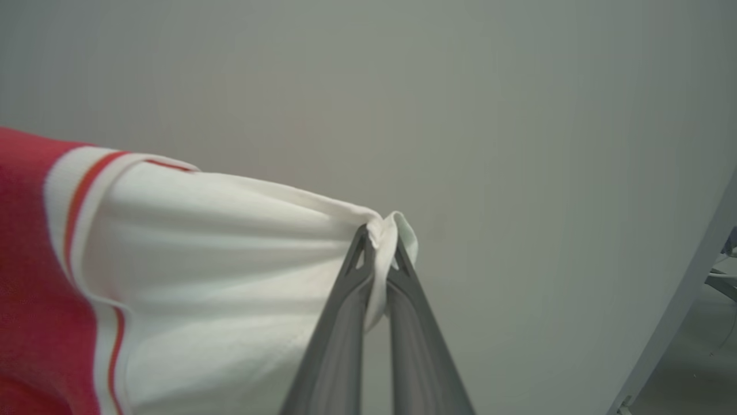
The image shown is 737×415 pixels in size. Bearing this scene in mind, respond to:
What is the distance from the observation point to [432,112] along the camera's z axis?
293 millimetres

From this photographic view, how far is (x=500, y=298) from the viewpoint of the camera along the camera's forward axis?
352 mm

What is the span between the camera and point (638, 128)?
0.29m

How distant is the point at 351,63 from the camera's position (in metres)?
0.28

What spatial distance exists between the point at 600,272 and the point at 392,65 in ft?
1.14

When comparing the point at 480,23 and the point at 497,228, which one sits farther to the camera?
the point at 497,228

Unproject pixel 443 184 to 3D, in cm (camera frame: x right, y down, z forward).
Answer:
(8.6, -2.4, 31.7)

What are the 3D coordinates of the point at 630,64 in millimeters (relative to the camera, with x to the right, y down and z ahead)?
(273, -147, 278)

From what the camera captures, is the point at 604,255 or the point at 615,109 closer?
the point at 615,109

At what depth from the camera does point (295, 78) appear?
284 mm

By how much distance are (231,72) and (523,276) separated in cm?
40.2

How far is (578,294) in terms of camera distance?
34.5cm

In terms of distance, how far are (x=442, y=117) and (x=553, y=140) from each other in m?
0.12

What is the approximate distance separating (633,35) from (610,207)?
183 millimetres

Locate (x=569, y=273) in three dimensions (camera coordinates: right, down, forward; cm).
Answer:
(24.7, 8.2, 33.8)

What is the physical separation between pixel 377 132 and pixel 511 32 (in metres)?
0.16

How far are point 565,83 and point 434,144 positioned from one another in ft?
0.48

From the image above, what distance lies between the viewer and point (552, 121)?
294mm

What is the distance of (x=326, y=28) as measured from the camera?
272 millimetres

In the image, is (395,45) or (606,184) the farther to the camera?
(606,184)

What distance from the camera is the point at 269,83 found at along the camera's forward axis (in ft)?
0.93
